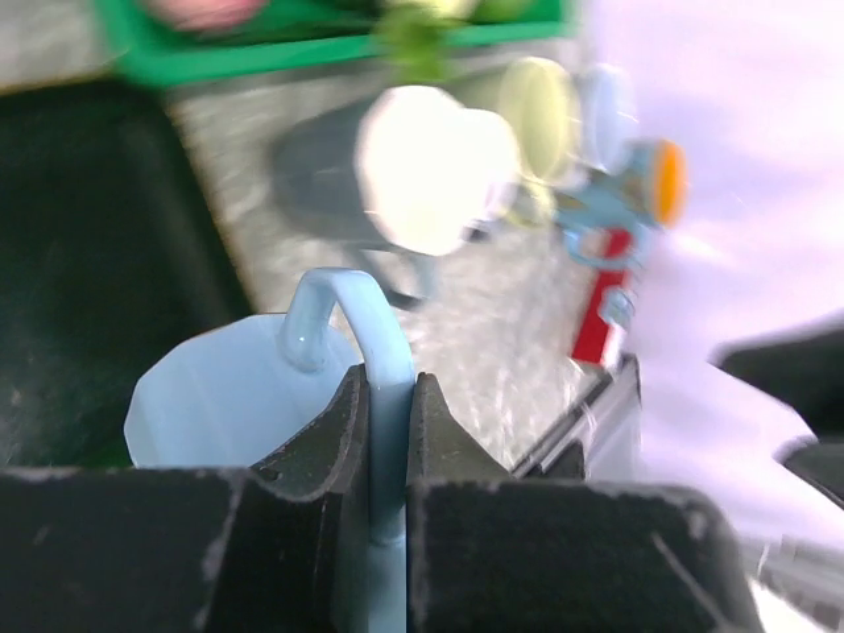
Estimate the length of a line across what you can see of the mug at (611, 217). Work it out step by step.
True span ≈ 13.7 cm
Endpoints: (566, 248), (684, 170)
Apparent span = √((684 - 566)² + (248 - 170)²) = 141 px
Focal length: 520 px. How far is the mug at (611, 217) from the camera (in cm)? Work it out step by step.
Distance from the camera = focal length · true span / apparent span = 520 · 13.7 / 141 = 50.5 cm
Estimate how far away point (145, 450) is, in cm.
16.2
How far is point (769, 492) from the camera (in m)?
0.736
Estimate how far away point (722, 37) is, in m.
0.544
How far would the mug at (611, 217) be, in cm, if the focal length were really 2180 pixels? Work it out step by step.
Distance from the camera = focal length · true span / apparent span = 2180 · 13.7 / 141 = 211.8 cm
